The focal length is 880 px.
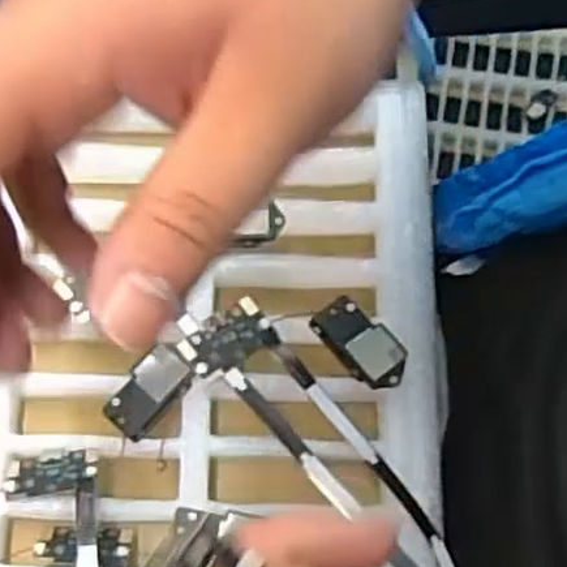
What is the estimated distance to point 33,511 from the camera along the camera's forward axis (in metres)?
0.32

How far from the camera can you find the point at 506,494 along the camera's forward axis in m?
0.35

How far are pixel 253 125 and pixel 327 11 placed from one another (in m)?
0.03

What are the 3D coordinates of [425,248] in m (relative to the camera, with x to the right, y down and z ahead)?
(0.056, -0.013, 0.360)

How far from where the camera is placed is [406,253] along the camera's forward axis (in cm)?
36.0

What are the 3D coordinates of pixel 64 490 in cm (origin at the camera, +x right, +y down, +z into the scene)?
(-8.2, 7.8, 31.7)

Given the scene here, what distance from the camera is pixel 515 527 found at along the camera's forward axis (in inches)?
13.70

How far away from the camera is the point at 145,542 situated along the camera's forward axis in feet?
1.06

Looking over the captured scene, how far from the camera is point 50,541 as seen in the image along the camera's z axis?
320 mm

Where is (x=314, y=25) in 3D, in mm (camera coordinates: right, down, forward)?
(6, -50, 185)

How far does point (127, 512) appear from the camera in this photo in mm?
320

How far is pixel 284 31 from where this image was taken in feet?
0.60

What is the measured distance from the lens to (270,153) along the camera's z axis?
0.602ft
